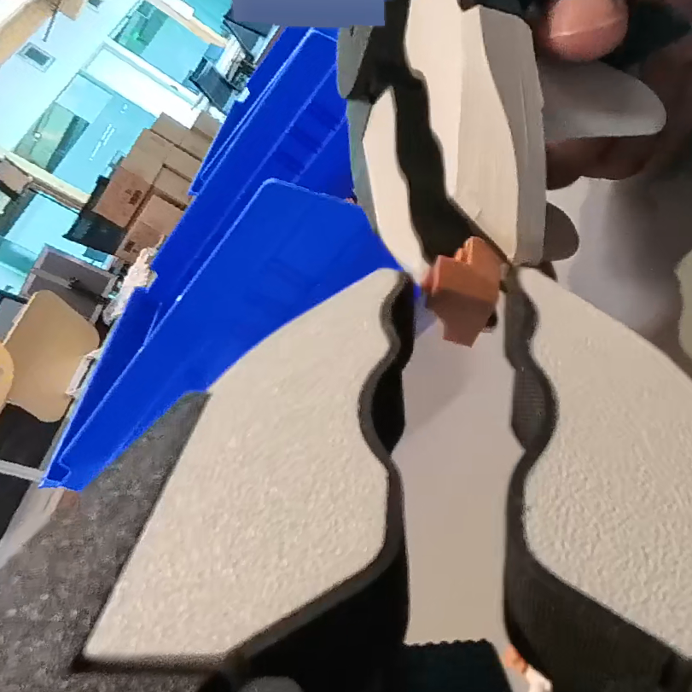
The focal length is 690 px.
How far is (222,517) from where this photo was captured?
3.13 inches

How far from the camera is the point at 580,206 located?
27.5 cm

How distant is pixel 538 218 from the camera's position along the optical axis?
0.133 metres

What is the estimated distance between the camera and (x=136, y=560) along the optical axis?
0.251ft

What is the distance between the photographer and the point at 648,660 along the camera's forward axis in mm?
59

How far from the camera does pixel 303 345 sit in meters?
0.106

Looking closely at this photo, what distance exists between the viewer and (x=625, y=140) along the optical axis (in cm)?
19.8
